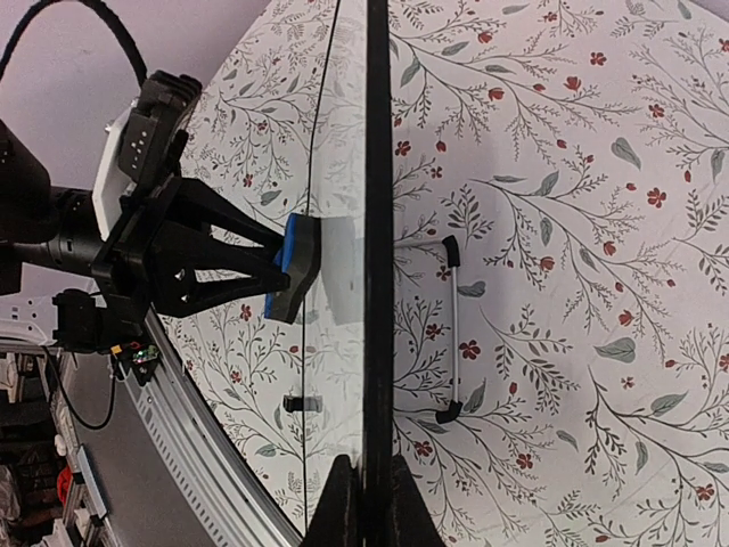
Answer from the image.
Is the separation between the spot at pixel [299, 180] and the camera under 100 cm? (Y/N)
Y
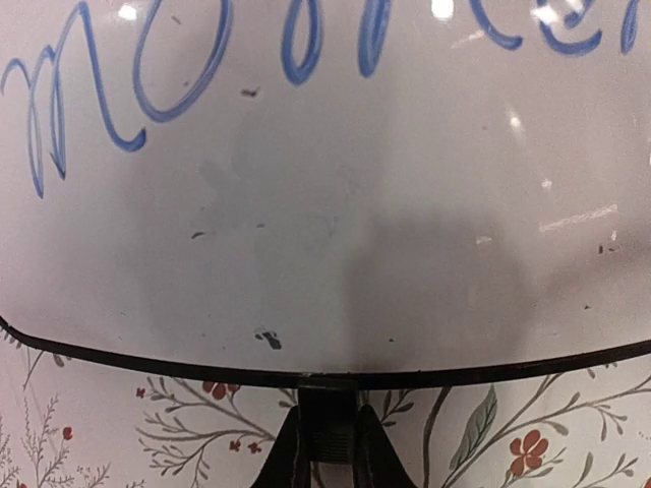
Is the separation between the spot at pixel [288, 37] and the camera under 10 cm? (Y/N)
Y
